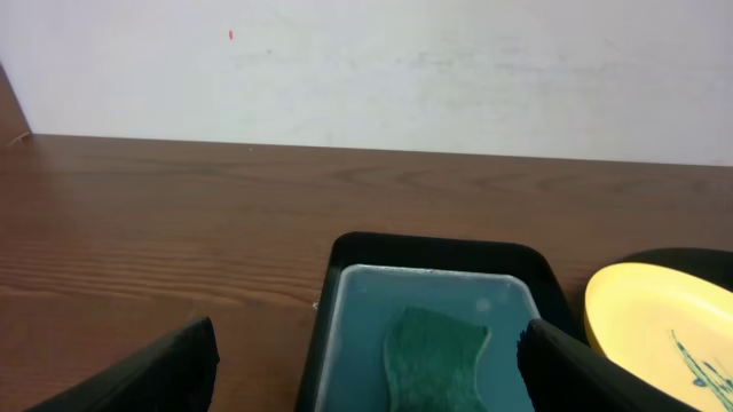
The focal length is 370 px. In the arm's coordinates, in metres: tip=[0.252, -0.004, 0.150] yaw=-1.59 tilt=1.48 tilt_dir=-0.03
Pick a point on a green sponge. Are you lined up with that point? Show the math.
Green sponge: pixel (433, 343)
Where the gripper would land if it went straight down: below the image
Error right in the image ≈ 0.053 m
Error up in the image ≈ 0.105 m
Image right, in the arm's axes = (cos(yaw), sin(yaw)) = (cos(-1.59), sin(-1.59)) = (-0.019, -1.000)
Image up, in the arm's axes = (-sin(yaw), cos(yaw)) = (1.000, -0.019)
Move = error right × image right + error up × image up = 0.053 × (-0.019, -1.000) + 0.105 × (1.000, -0.019) = (0.104, -0.055) m
New position = tip + move = (0.252, -0.004) + (0.104, -0.055) = (0.356, -0.059) m
Length of the move = √(0.104² + (-0.055)²) = 0.118 m
Lined up (within 0.02 m)? 0.118 ≥ 0.02, so no
